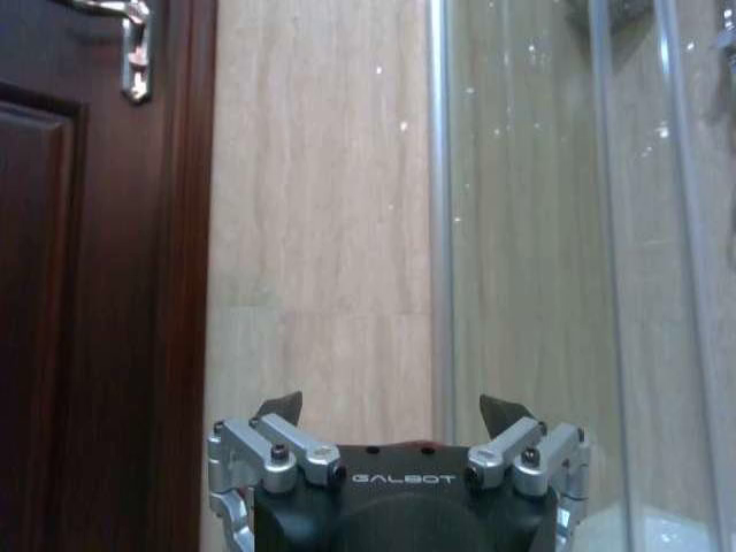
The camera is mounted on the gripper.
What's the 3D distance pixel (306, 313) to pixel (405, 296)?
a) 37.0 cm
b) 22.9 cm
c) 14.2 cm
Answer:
b) 22.9 cm
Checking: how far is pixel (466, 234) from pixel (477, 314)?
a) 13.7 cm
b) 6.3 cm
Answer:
a) 13.7 cm
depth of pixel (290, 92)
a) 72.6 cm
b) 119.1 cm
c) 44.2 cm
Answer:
a) 72.6 cm
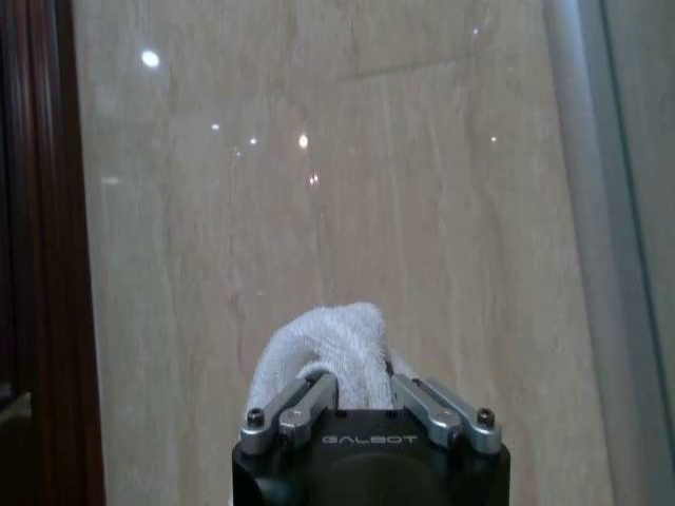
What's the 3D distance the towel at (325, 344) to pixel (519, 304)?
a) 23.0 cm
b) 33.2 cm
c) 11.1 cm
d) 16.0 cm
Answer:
a) 23.0 cm
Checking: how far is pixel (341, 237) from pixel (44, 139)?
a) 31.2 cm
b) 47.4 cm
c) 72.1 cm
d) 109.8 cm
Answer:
a) 31.2 cm
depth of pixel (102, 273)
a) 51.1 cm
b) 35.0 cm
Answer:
b) 35.0 cm
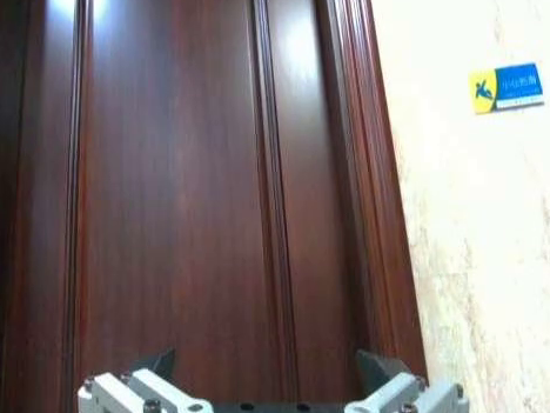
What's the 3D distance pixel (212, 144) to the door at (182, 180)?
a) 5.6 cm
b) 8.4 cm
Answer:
b) 8.4 cm
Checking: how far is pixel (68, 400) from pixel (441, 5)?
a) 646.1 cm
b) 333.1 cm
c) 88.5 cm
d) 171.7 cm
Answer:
c) 88.5 cm
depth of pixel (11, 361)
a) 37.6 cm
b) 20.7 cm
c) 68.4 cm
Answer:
c) 68.4 cm
